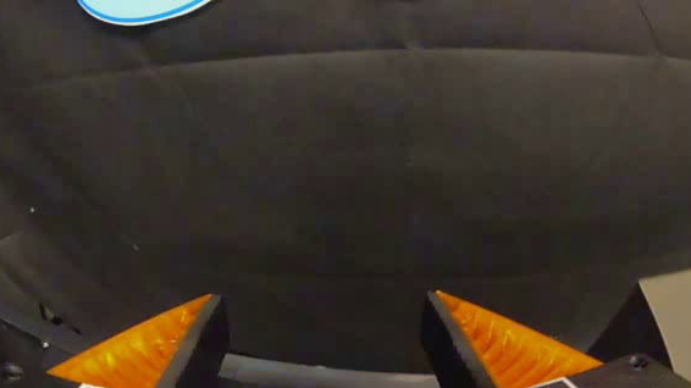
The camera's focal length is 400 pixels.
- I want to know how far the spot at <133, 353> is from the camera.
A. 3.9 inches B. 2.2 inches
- A
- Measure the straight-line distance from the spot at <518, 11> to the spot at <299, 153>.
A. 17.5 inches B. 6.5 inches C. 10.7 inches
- C
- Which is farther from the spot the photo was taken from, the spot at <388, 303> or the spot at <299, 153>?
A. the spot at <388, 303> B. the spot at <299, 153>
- A
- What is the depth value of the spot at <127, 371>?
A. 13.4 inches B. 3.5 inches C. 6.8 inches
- B
